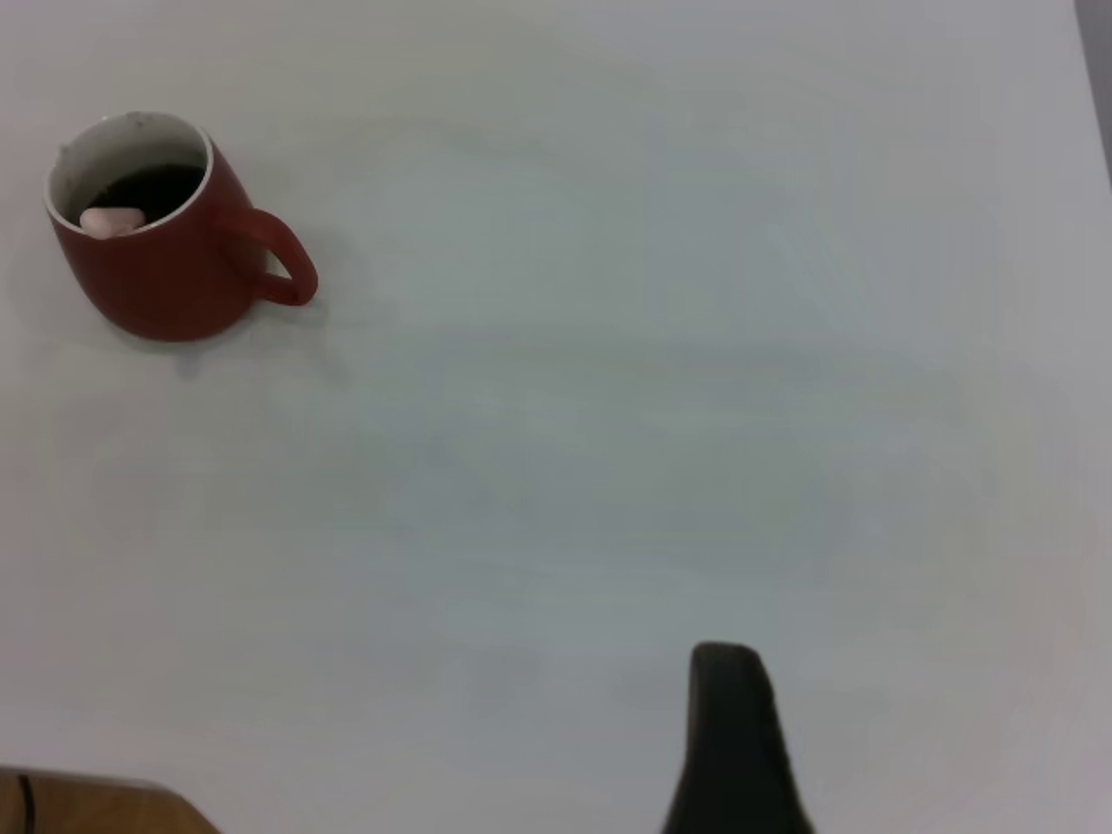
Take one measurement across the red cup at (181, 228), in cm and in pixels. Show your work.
Actual size: about 10.2 cm
Edges: (94, 305), (238, 179)
Size in pixels = sqrt((238 - 94)^2 + (305 - 179)^2) = 191 px
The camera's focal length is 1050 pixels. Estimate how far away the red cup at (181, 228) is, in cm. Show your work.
Depth = focal length * actual size / size in pixels = 1050 * 10.2 / 191 = 56.1 cm
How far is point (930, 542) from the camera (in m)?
0.52
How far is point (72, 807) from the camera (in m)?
0.46
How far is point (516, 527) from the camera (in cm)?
52.0
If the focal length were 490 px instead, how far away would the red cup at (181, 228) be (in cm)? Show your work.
Depth = focal length * actual size / size in pixels = 490 * 10.2 / 191 = 26.2 cm
